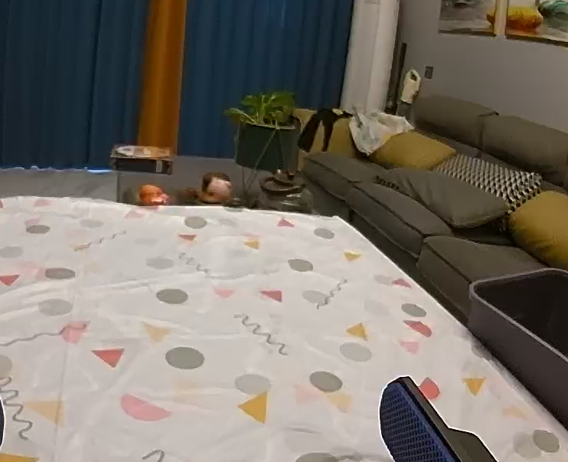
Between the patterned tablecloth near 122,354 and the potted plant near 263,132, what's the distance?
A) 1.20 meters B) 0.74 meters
A) 1.20 meters
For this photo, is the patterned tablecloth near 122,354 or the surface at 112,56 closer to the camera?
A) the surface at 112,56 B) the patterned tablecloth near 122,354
B) the patterned tablecloth near 122,354
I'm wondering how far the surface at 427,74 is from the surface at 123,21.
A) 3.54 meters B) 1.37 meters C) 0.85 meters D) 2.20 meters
D) 2.20 meters
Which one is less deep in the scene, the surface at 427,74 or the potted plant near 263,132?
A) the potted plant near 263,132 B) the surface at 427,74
A) the potted plant near 263,132
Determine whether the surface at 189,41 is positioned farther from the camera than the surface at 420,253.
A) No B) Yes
B) Yes
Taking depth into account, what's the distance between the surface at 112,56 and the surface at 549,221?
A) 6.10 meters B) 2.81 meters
B) 2.81 meters
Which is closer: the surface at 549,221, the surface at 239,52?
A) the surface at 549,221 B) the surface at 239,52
A) the surface at 549,221
